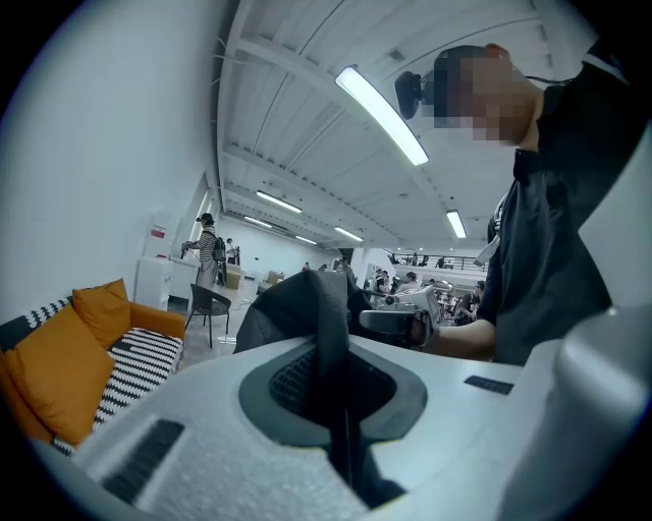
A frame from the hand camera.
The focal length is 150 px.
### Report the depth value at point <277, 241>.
503 cm

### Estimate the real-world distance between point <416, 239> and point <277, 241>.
441 cm

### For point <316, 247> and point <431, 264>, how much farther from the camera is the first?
130 cm

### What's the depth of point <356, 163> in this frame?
213 cm

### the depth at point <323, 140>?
182 cm

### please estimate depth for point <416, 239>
421 cm

